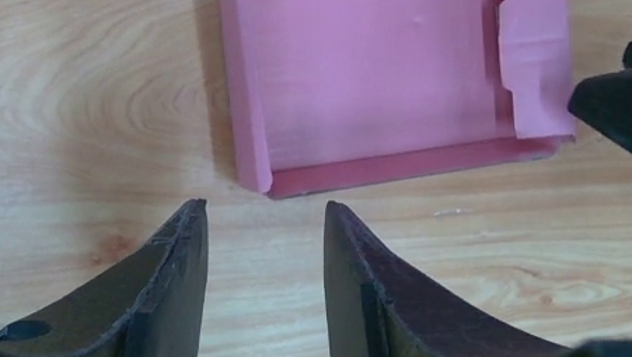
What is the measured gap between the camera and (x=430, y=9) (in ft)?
0.789

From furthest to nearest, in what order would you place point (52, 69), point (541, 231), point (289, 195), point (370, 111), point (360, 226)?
point (541, 231) > point (370, 111) > point (289, 195) > point (52, 69) > point (360, 226)

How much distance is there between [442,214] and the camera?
0.831 feet

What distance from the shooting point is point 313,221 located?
23.2 cm

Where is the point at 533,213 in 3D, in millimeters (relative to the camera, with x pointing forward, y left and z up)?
(271, -93, -15)

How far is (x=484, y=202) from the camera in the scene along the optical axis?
0.261m

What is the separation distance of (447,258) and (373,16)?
0.103 meters

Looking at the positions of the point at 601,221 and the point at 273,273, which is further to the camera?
the point at 601,221

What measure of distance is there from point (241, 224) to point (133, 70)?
0.067 meters

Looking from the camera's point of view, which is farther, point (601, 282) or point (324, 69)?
point (601, 282)

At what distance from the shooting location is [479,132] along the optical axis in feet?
0.837

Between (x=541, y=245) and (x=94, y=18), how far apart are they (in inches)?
8.14

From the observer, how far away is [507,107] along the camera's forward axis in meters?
0.259

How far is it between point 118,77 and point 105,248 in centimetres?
5.8

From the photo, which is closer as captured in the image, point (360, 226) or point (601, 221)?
point (360, 226)

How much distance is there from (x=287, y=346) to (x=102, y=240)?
0.081 metres

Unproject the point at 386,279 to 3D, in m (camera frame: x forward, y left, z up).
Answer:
(0.099, -0.011, -0.016)

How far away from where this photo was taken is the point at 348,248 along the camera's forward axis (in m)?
0.113

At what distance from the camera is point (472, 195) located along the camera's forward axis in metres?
0.258

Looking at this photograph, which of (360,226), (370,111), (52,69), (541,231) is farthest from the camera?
(541,231)

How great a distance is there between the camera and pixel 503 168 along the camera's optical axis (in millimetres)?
263

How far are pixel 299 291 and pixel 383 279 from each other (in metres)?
0.138

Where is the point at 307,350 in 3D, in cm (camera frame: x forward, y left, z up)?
(23.7, 0.4, -6.6)
